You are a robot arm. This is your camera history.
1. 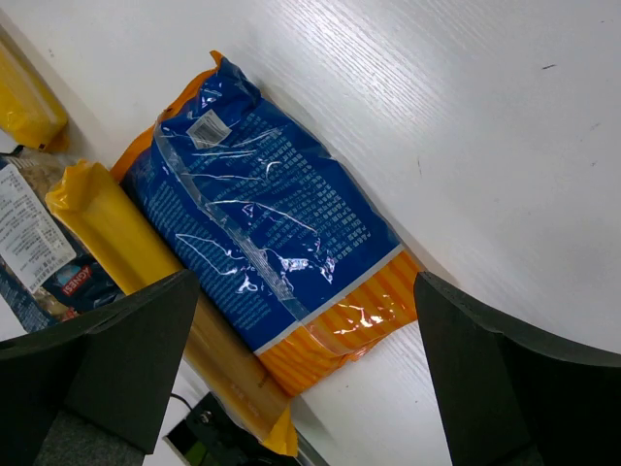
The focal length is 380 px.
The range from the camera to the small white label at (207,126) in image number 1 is 28 cm.
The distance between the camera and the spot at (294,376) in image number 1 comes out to 32 cm.
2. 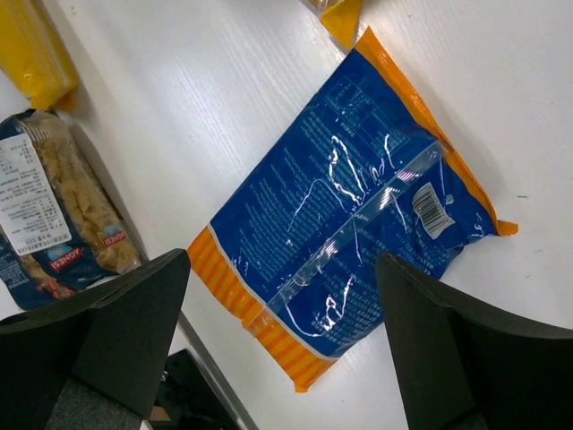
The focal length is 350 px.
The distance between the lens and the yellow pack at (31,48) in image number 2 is 31 cm.
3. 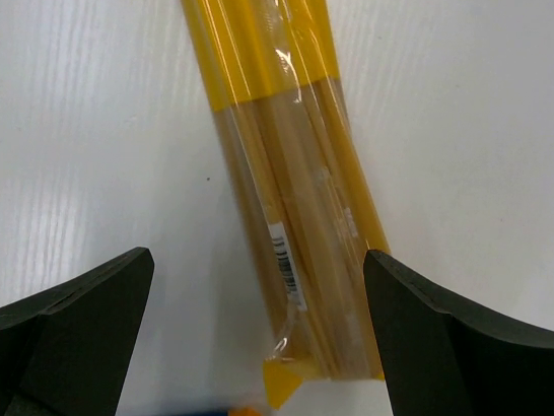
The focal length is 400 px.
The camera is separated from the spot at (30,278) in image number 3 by 19 cm.
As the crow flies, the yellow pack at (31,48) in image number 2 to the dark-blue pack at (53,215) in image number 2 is 15 cm.
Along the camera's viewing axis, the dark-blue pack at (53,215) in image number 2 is 31 cm out.
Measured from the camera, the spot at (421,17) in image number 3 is 18 cm away.
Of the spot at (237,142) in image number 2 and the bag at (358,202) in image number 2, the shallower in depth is the bag at (358,202) in image number 2.
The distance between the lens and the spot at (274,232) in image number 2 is 29 cm.
